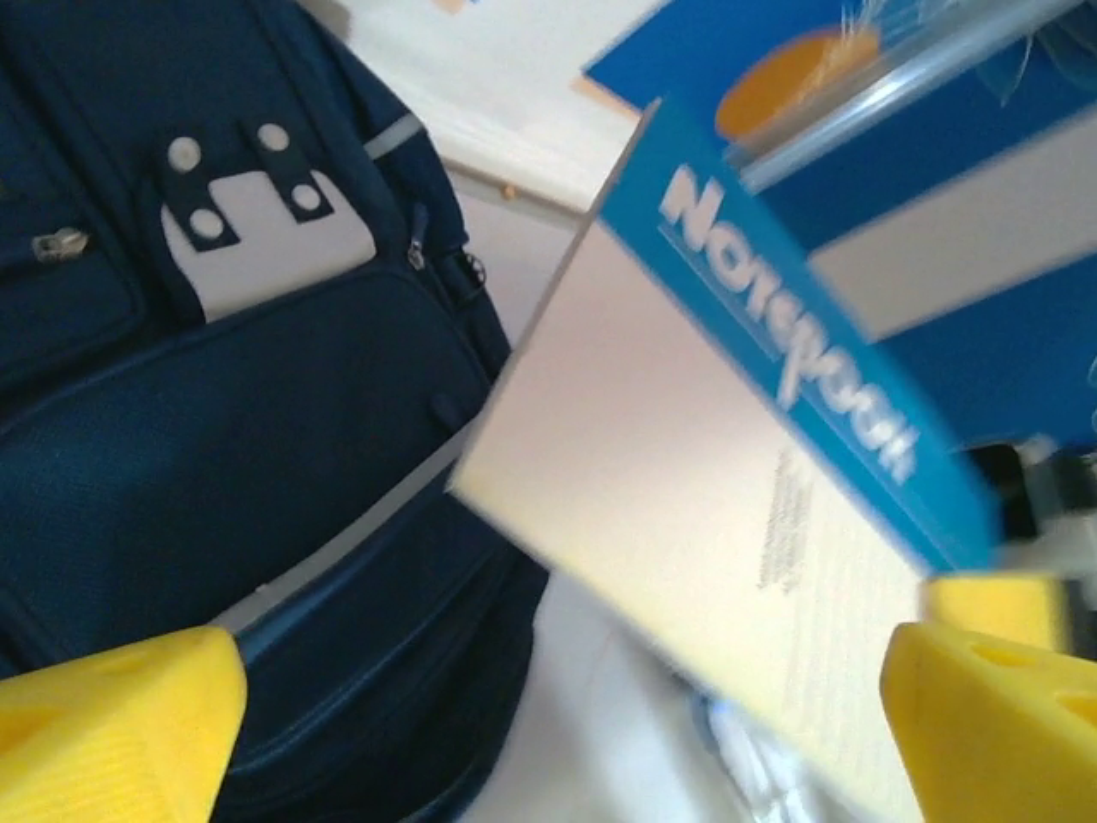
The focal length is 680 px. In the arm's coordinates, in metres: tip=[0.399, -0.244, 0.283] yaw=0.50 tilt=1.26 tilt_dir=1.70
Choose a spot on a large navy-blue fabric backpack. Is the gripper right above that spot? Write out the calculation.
Large navy-blue fabric backpack: at (249, 324)
Where the gripper would land: (72, 780)
Gap right in the picture ≈ 0.000 m
Gap up in the picture ≈ 0.178 m
Picture right, in the arm's axes = (cos(yaw), sin(yaw)) = (cos(0.50), sin(0.50)) = (0.878, 0.479)
Picture up, in the arm's axes = (-sin(yaw), cos(yaw)) = (-0.479, 0.878)
Move = gap right × picture right + gap up × picture up = 0.000 × (0.878, 0.479) + 0.178 × (-0.479, 0.878) = (-0.085, 0.156) m
Goal = tip + move = (0.399, -0.244) + (-0.085, 0.156) = (0.314, -0.088) m
Distance to move = √((-0.085)² + 0.156²) = 0.178 m
Lined up (within 0.02 m)? 0.178 ≥ 0.02, so no
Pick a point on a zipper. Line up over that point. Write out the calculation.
Zipper: at (47, 249)
Where the gripper would land: (72, 780)
Gap right in the picture ≈ -0.075 m
Gap up in the picture ≈ 0.171 m
Picture right, in the arm's axes = (cos(yaw), sin(yaw)) = (cos(0.50), sin(0.50)) = (0.878, 0.479)
Picture up, in the arm's axes = (-sin(yaw), cos(yaw)) = (-0.479, 0.878)
Move = gap right × picture right + gap up × picture up = -0.075 × (0.878, 0.479) + 0.171 × (-0.479, 0.878) = (-0.148, 0.114) m
Goal = tip + move = (0.399, -0.244) + (-0.148, 0.114) = (0.251, -0.130) m
Distance to move = √((-0.148)² + 0.114²) = 0.187 m
Lined up already (within 0.02 m)? 0.187 ≥ 0.02, so no
